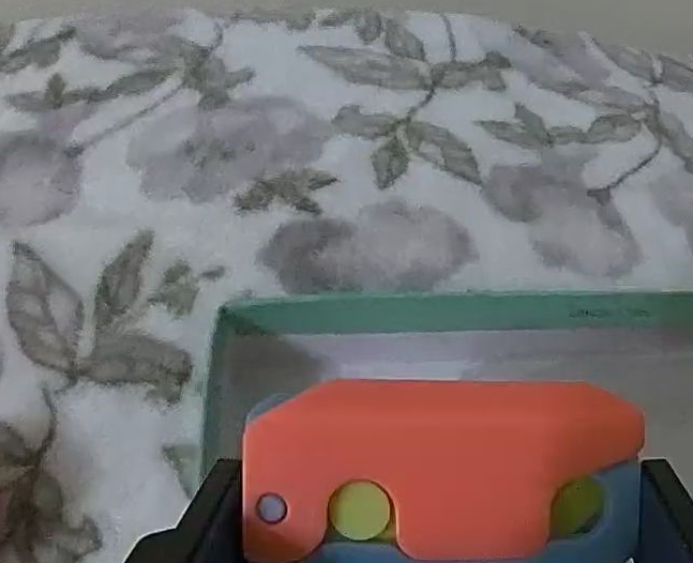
Prompt: How far would I have to move to get from the spot at pixel (x=436, y=223) to the spot at pixel (x=468, y=443) in a straight line? Use inches. A rough figure will do. Answer in JSON.
Response: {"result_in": 6}

Prompt: I'm wondering how far the spot at pixel (x=245, y=395) is from the spot at pixel (x=255, y=493). Use inches. A rough figure will do. Answer in JSON.
Response: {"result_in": 3}

Prompt: Farther one, the spot at pixel (x=245, y=395) or the spot at pixel (x=255, y=493)? Answer in JSON.
Response: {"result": "spot at pixel (x=245, y=395)"}

Prompt: Depth reading at the spot at pixel (x=468, y=443)? Use inches. A rough figure will do. Answer in JSON.
Response: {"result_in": 4}

Prompt: Between the spot at pixel (x=568, y=202) and the spot at pixel (x=235, y=88), what's the distance? Use inches. A rough figure will do. Answer in JSON.
Response: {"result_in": 6}

Prompt: Please tell me the depth of the spot at pixel (x=436, y=223) as seen from the camera. Use inches. A rough figure will do. Answer in JSON.
Response: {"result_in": 9}

Prompt: Let me know the depth of the spot at pixel (x=135, y=463). Use inches. A rough figure will do. Answer in JSON.
Response: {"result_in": 7}

Prompt: Along the viewing direction, how far away is the spot at pixel (x=568, y=202)? Use inches. A rough figure will do. Answer in JSON.
Response: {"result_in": 10}

